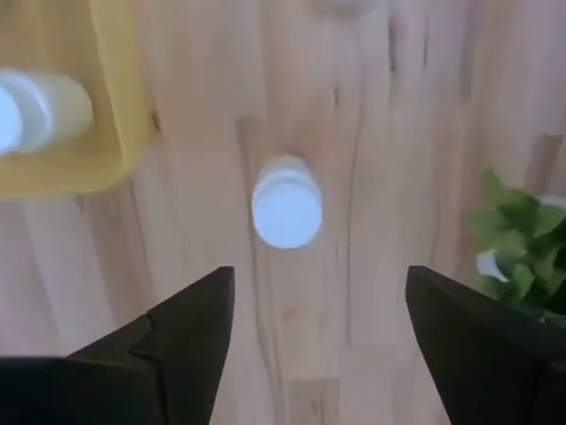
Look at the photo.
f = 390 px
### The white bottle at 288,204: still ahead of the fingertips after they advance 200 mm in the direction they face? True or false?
false

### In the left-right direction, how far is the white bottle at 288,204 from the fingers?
left 10 mm

